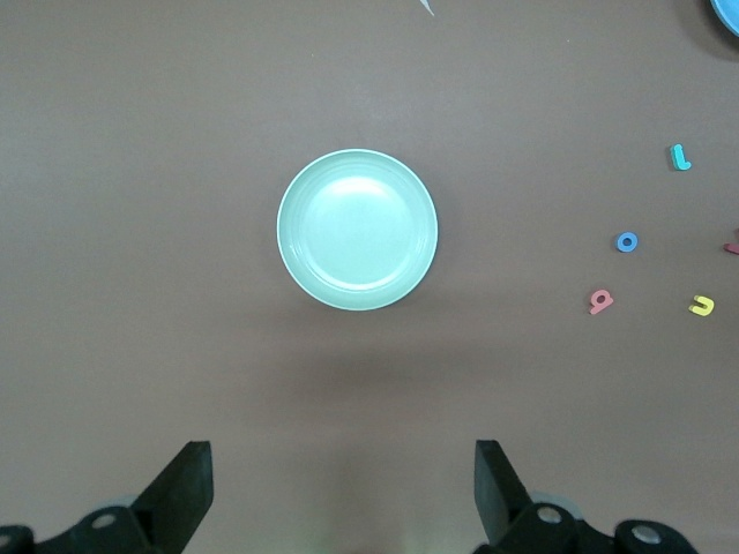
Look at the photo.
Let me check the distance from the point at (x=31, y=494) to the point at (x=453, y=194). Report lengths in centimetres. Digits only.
73.8
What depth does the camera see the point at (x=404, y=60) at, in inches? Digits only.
21.0
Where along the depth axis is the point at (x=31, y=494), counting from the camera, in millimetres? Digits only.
651
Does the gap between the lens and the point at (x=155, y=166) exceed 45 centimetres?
yes
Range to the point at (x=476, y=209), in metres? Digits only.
0.562
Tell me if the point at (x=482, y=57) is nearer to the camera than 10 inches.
no
